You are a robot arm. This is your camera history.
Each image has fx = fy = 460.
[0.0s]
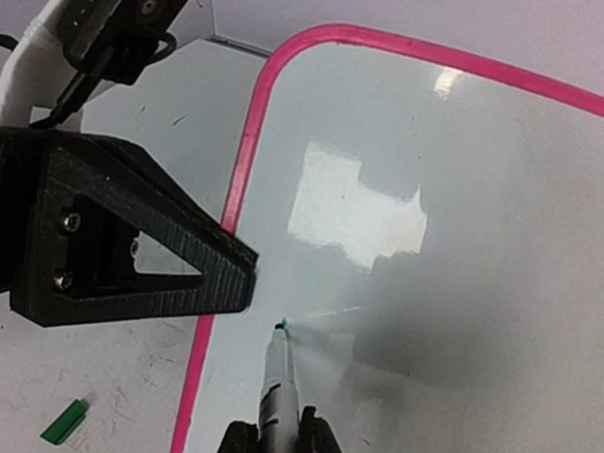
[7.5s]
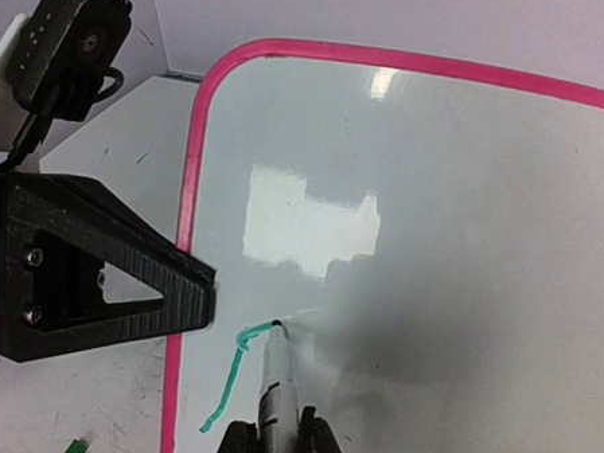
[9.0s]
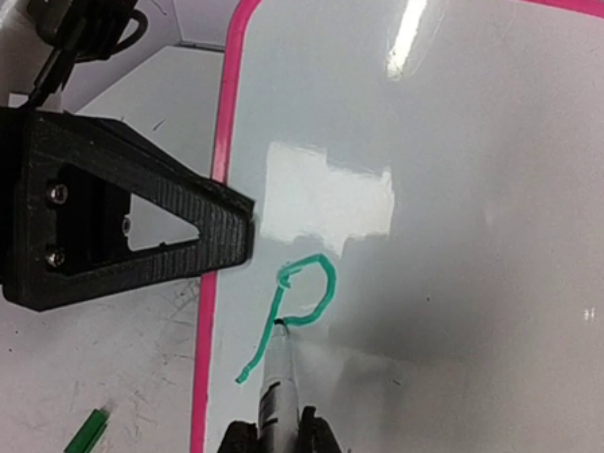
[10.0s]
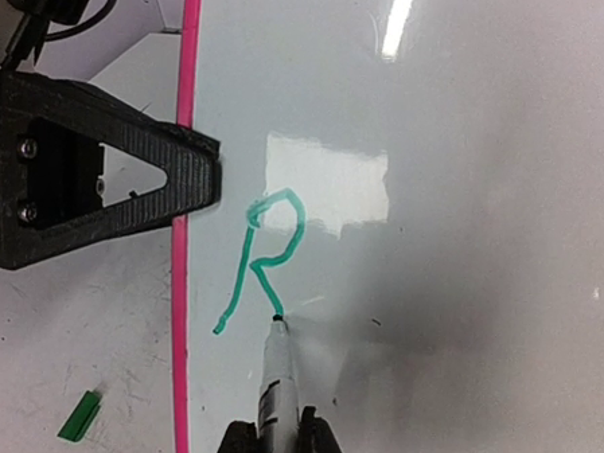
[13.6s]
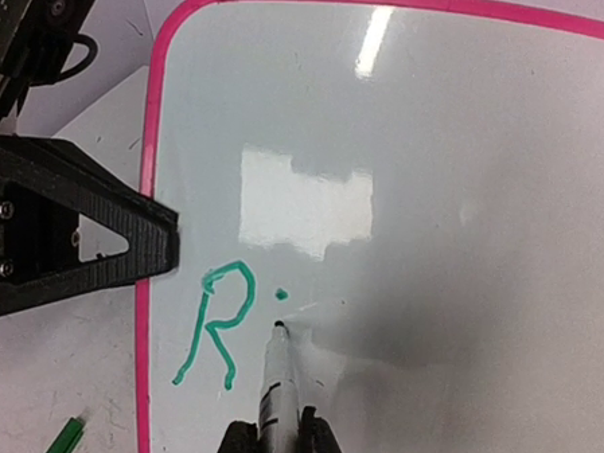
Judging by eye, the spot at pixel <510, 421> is 133 millimeters from the camera.
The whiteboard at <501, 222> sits 122 millimeters from the camera.
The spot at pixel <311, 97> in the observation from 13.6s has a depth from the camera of 128 millimeters.
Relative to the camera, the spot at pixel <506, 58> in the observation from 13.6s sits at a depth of 112 millimeters.
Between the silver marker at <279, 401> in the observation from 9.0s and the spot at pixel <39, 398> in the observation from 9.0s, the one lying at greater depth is the spot at pixel <39, 398> in the observation from 9.0s.
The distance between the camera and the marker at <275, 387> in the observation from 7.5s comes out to 104 millimeters.
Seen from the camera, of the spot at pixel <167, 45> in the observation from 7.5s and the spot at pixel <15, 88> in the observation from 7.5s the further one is the spot at pixel <167, 45> in the observation from 7.5s.
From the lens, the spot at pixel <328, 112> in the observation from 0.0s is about 126 millimeters away.
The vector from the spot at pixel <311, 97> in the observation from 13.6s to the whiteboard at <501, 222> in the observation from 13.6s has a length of 64 millimeters.
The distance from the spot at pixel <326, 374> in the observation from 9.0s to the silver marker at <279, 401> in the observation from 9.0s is 38 millimeters.
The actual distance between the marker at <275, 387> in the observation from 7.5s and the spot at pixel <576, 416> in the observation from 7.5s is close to 95 millimeters.
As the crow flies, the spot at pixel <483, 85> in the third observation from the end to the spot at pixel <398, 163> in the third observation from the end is 31 millimeters.
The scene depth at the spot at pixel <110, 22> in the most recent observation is 688 millimeters.
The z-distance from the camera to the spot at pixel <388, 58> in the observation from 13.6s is 120 millimeters.
